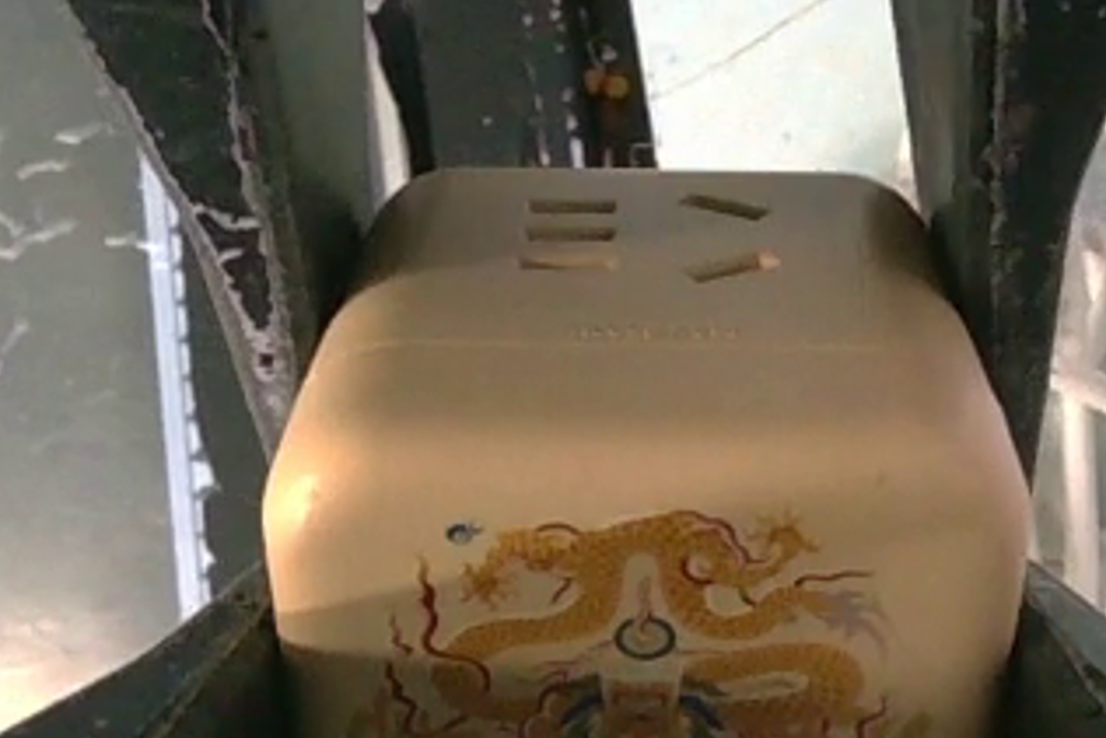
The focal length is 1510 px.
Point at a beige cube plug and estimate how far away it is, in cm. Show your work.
Pixel: (645, 522)
Edges: (271, 578), (1020, 578)
Size in the image = 1020 - 271 = 749 px
Actual size ~ 5.4 cm
Distance from the camera = focal length * actual size / size in the image = 1510 * 5.4 / 749 = 10.9 cm
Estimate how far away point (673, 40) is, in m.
0.40
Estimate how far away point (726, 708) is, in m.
0.11
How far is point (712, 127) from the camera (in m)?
0.40
